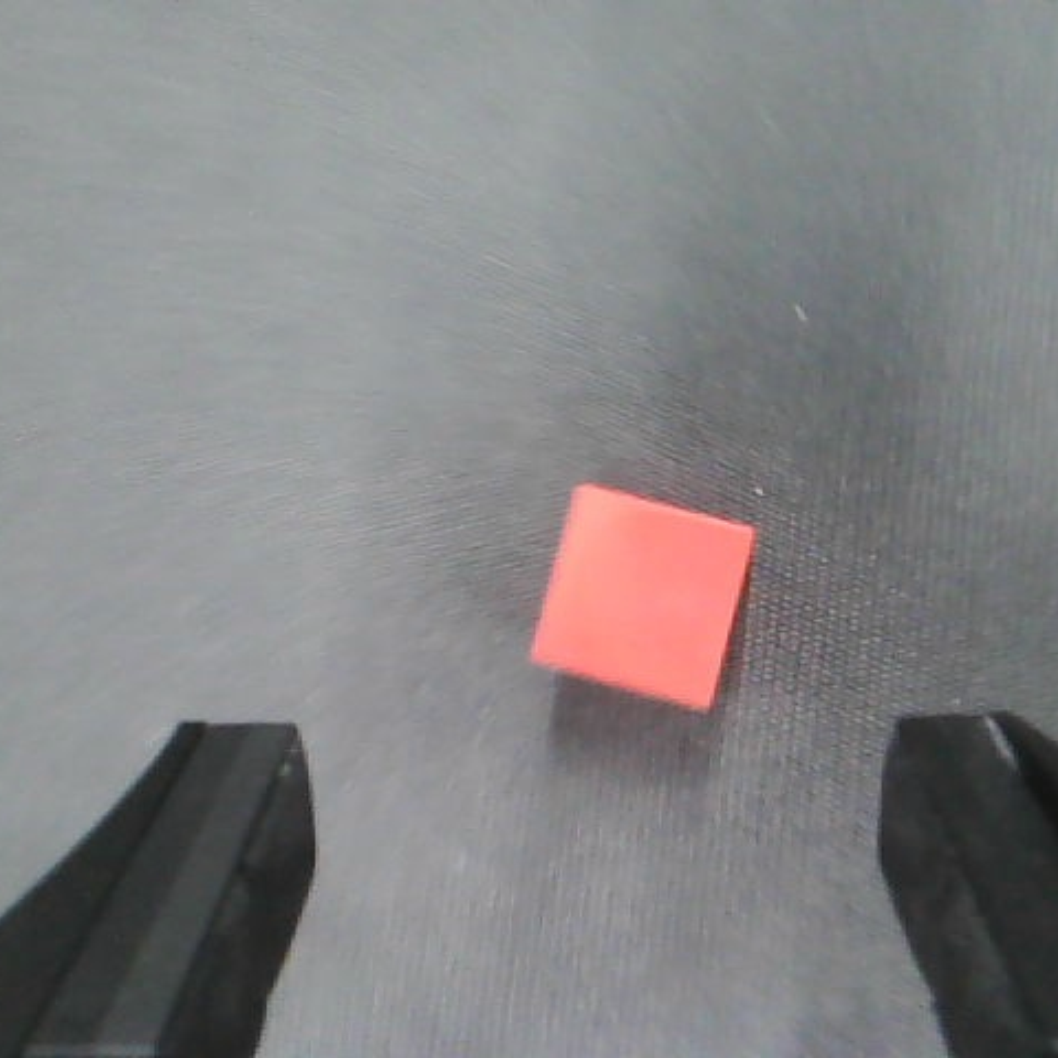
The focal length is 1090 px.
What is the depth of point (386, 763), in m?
0.240
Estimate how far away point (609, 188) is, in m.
0.253
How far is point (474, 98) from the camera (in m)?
0.261
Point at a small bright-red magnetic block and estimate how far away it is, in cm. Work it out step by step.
Pixel: (651, 574)
Edges: (554, 573), (733, 621)
Apparent size = √((733 − 554)² + (621 − 573)²) = 185 px
True size ≈ 3.5 cm
Depth = focal length × true size ÷ apparent size = 1090 × 3.5 ÷ 185 = 20.6 cm
